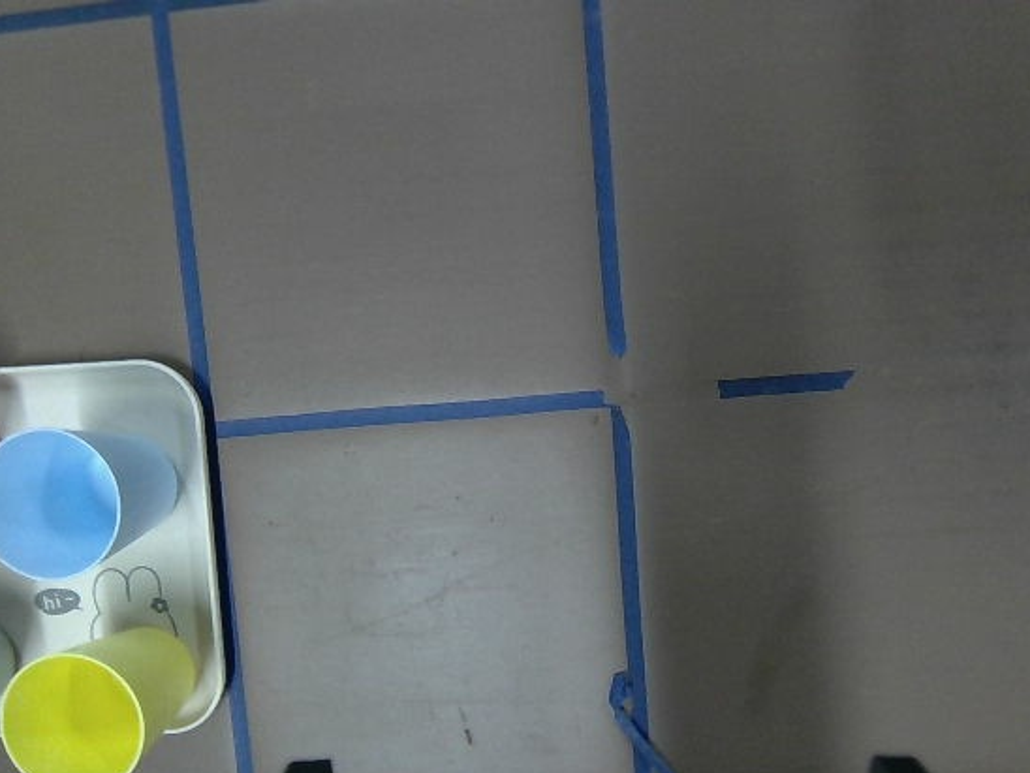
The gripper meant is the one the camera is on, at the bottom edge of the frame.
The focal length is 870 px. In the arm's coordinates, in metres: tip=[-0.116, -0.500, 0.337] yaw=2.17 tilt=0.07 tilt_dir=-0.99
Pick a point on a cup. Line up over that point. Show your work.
Cup: at (85, 713)
Going straight down, the gripper lands at: (600, 493)
Gap right in the picture: about -0.287 m
Gap up in the picture: about -0.120 m
Picture right, in the arm's axes = (cos(yaw), sin(yaw)) = (cos(2.17), sin(2.17)) = (-0.564, 0.826)
Picture up, in the arm's axes = (-sin(yaw), cos(yaw)) = (-0.826, -0.564)
Move = gap right * picture right + gap up * picture up = -0.287 * (-0.564, 0.826) + (-0.120) * (-0.826, -0.564) = (0.261, -0.169) m
New position = tip + move = (-0.116, -0.500) + (0.261, -0.169) = (0.145, -0.669) m
Length of the move = sqrt(0.261^2 + (-0.169)^2) = 0.311 m
Lined up before moving (within 0.02 m)? 0.311 >= 0.02, so no
